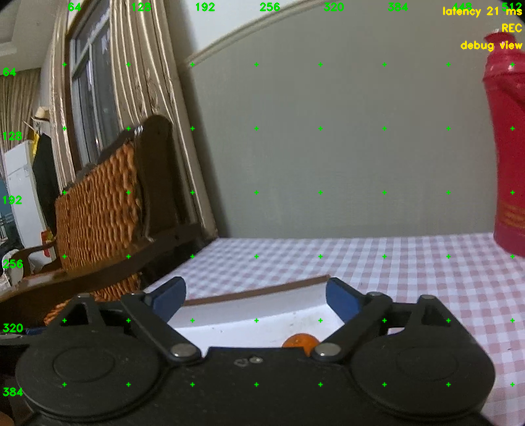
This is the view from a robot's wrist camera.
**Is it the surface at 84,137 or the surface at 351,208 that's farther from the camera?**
surface at 84,137

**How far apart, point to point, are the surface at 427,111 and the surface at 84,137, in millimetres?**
2111

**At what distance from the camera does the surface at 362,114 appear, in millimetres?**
423

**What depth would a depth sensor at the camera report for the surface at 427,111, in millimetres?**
347

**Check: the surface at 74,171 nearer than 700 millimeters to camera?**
No

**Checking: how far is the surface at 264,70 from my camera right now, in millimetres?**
503

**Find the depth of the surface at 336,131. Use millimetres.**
467

